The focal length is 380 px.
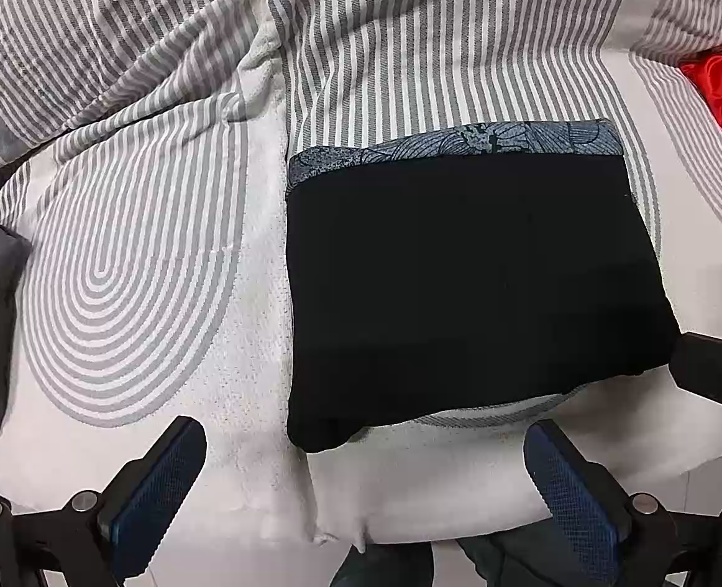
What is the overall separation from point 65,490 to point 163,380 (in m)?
0.21

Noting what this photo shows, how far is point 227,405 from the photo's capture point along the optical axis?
0.30 metres

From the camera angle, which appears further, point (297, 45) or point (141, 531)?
point (297, 45)

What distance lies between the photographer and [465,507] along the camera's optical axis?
0.28m

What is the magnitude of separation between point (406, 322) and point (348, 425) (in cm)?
8.1

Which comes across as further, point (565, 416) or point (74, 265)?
point (74, 265)

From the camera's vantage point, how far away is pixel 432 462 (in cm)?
28.5

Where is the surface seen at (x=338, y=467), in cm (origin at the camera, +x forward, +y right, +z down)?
(30.0, -1.9, 14.8)

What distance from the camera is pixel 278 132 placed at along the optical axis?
1.211ft

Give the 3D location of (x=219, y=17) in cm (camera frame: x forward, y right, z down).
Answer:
(28.8, -14.1, -27.8)

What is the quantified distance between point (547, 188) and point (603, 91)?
22.8cm

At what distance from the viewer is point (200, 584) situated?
2.246 feet

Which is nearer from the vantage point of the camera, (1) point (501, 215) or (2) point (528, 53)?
(1) point (501, 215)

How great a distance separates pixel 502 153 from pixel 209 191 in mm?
272

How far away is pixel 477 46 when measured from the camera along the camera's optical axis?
0.32 metres

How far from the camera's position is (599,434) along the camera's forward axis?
0.879ft

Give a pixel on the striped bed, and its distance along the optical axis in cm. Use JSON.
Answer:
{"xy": [141, 270], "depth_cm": 32.6}

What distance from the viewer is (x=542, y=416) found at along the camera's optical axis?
0.900 feet
